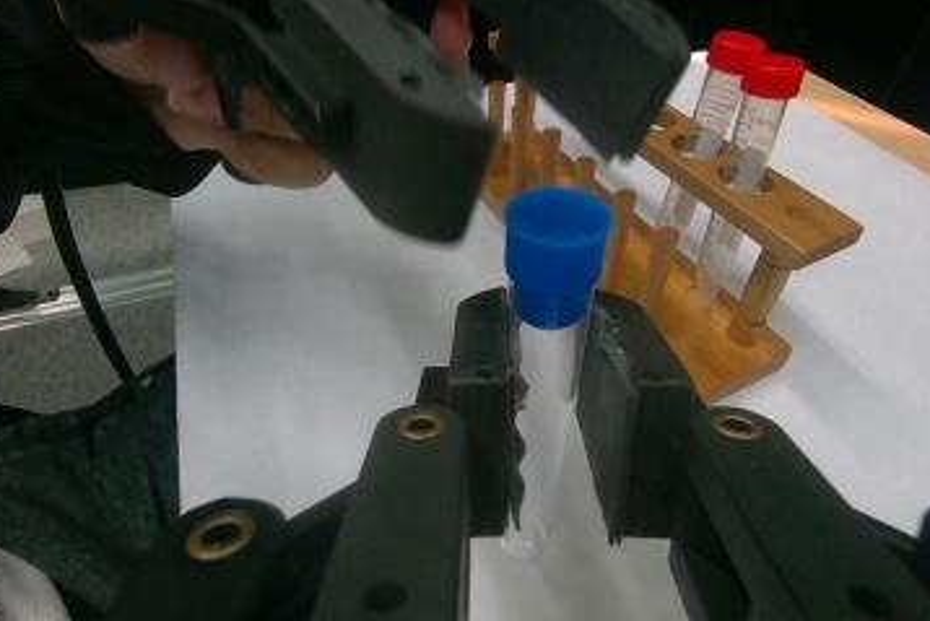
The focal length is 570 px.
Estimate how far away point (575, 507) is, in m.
0.22
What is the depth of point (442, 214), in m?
0.10
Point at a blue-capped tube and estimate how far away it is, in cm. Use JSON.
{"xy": [557, 216], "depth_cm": 7.2}
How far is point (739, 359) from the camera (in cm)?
25.9
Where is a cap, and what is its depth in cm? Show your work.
Pixel: (772, 79)
Edge pixels: (772, 55), (772, 97)
Apparent size = 97 − 55 = 42 px
Actual size ≈ 1.5 cm
Depth = focal length × actual size / apparent size = 570 × 1.5 / 42 = 20.4 cm
